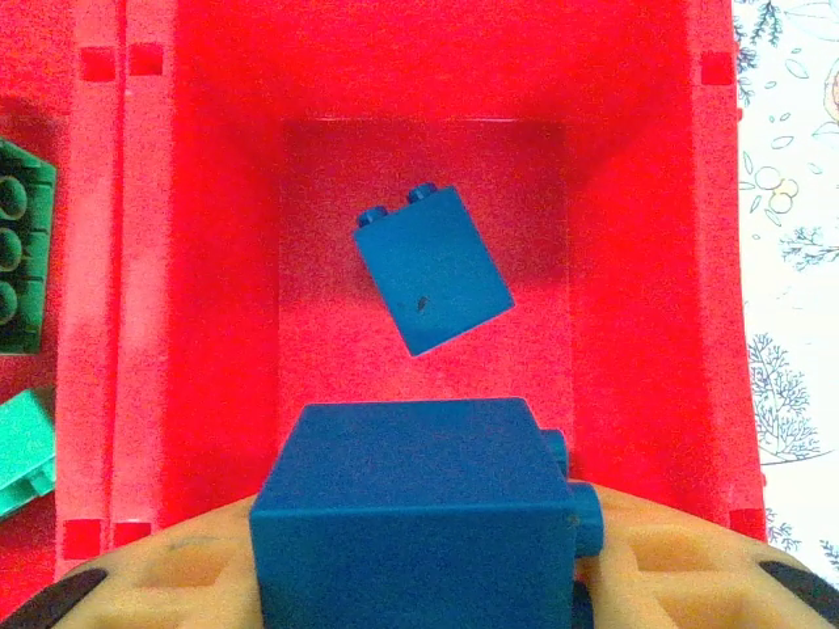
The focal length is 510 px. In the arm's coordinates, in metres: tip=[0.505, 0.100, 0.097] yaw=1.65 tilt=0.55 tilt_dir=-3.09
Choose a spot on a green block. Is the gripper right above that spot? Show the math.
Green block: at (28, 177)
Going straight down, the gripper lands at: (429, 509)
Error right in the picture ≈ -0.125 m
Error up in the picture ≈ 0.087 m
Picture right, in the arm's axes = (cos(yaw), sin(yaw)) = (cos(1.65), sin(1.65)) = (-0.079, 0.997)
Picture up, in the arm's axes = (-sin(yaw), cos(yaw)) = (-0.997, -0.079)
Move = error right * picture right + error up * picture up = -0.125 * (-0.079, 0.997) + 0.087 * (-0.997, -0.079) = (-0.077, -0.131) m
Goal = tip + move = (0.505, 0.100) + (-0.077, -0.131) = (0.428, -0.031) m
Length of the move = sqrt((-0.077)^2 + (-0.131)^2) = 0.152 m
Lined up (within 0.02 m)? 0.152 >= 0.02, so no
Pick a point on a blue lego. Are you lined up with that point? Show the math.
Blue lego: at (403, 514)
Going straight down, the gripper lands at: (429, 509)
Error right in the picture ≈ -0.004 m
Error up in the picture ≈ 0.009 m
Picture right, in the arm's axes = (cos(yaw), sin(yaw)) = (cos(1.65), sin(1.65)) = (-0.079, 0.997)
Picture up, in the arm's axes = (-sin(yaw), cos(yaw)) = (-0.997, -0.079)
Move = error right * picture right + error up * picture up = -0.004 * (-0.079, 0.997) + 0.009 * (-0.997, -0.079) = (-0.009, -0.005) m
Goal = tip + move = (0.505, 0.100) + (-0.009, -0.005) = (0.496, 0.095) m
Length of the move = sqrt((-0.009)^2 + (-0.005)^2) = 0.010 m
Lined up (within 0.02 m)? 0.010 < 0.02, so yes
